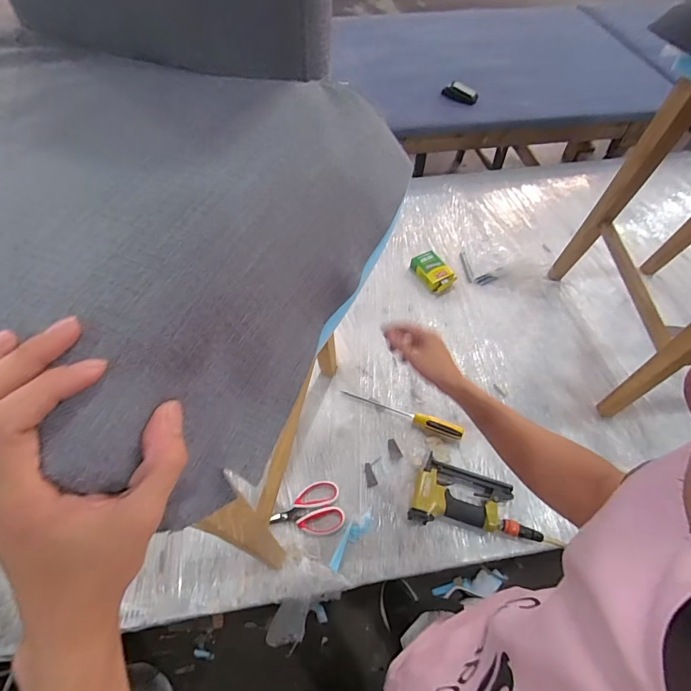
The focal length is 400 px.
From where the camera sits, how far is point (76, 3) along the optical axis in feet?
1.241

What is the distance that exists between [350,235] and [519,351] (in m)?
0.835

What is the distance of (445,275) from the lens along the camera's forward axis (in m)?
1.124

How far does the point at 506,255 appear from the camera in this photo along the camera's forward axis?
1185 mm

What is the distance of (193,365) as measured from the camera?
226 millimetres

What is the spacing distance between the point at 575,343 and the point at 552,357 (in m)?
0.090

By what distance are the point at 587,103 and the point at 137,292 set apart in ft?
6.098

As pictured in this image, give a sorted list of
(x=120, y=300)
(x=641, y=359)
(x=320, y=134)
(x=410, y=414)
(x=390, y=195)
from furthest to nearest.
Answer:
(x=641, y=359), (x=410, y=414), (x=390, y=195), (x=320, y=134), (x=120, y=300)

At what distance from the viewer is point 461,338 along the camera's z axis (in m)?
1.053

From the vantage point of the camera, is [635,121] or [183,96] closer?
[183,96]

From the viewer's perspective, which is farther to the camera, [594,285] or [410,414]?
[594,285]

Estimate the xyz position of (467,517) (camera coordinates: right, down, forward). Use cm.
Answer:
(24.1, 34.1, 79.6)

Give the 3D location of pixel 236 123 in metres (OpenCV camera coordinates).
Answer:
(-0.084, -0.170, 0.308)

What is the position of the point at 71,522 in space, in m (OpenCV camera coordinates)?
(-0.126, 0.082, 0.185)

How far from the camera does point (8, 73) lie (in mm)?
348

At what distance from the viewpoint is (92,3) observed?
377 millimetres

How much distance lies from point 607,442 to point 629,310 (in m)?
0.430

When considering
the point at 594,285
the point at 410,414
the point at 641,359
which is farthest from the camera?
the point at 594,285

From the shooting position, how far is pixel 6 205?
0.843 ft

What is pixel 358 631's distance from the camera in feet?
3.951

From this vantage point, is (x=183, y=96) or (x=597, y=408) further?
(x=597, y=408)

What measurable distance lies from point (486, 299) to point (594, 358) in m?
0.306

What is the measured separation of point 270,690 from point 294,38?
1.460 m
